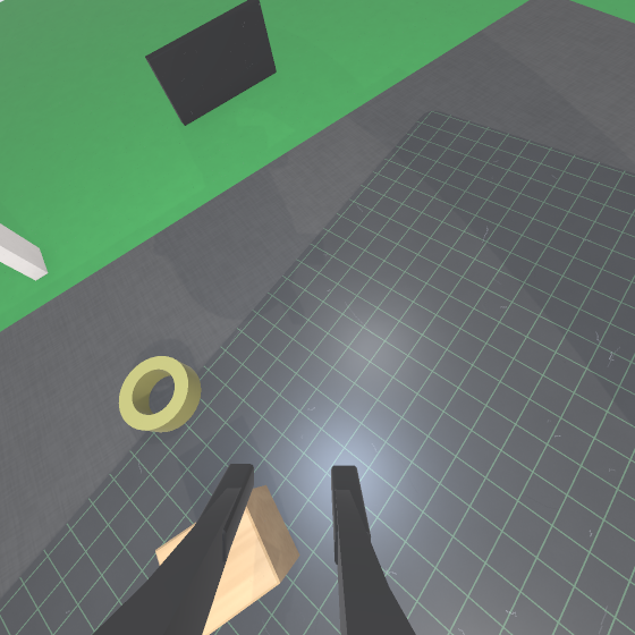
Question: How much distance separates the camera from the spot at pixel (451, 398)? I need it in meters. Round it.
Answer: Around 0.21 meters

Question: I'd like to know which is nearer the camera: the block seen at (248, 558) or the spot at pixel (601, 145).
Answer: The block seen at (248, 558)

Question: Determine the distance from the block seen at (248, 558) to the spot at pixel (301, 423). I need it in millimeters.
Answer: Around 83 millimeters

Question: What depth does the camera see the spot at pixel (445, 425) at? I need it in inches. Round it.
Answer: Around 8 inches

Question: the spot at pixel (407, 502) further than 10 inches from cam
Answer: No

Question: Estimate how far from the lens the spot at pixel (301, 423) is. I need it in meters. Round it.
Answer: Around 0.22 meters

